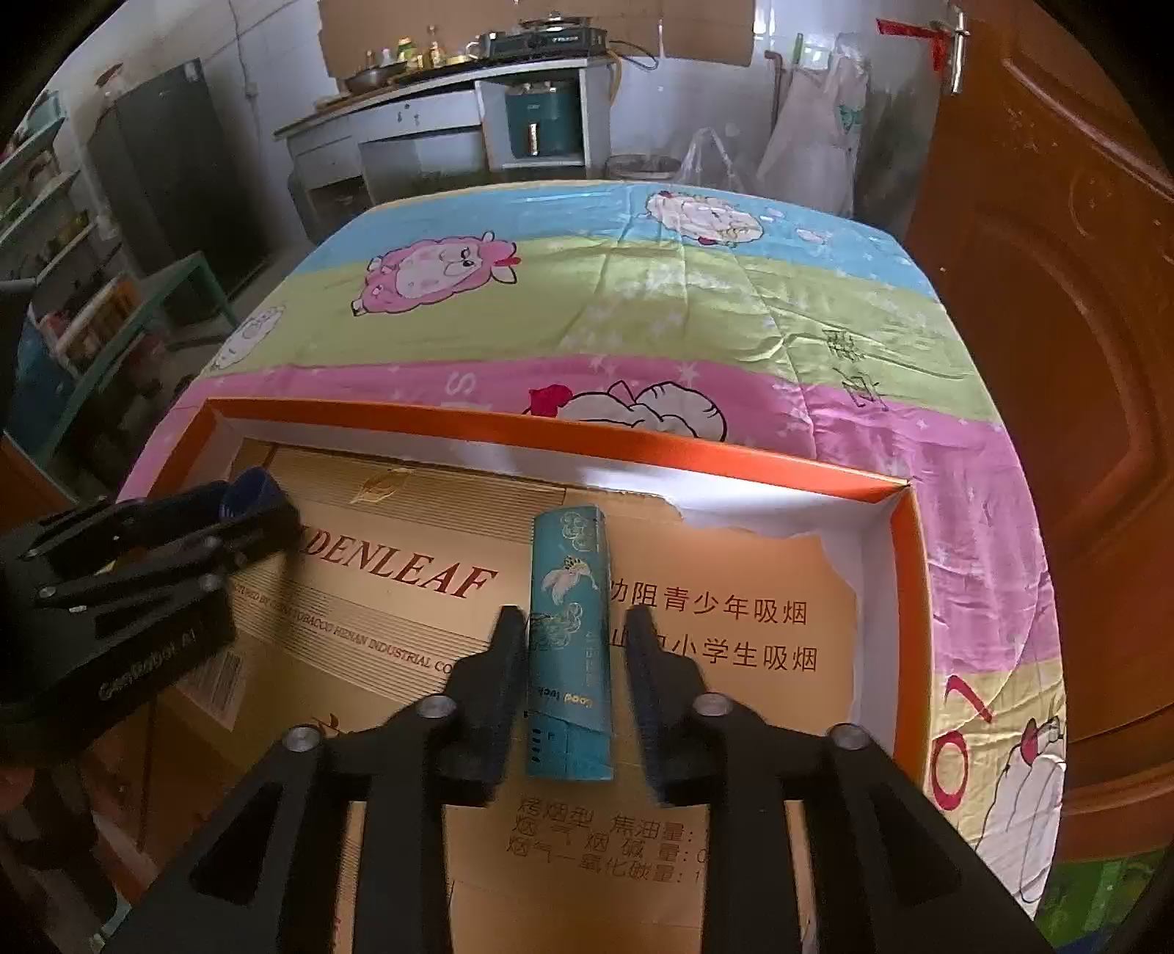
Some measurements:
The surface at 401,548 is 0.00 metres above the table.
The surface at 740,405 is 0.00 metres above the table.
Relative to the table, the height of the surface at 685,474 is 0.02 metres.
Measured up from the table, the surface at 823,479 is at 0.03 metres.
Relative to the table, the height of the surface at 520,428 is 0.03 metres.
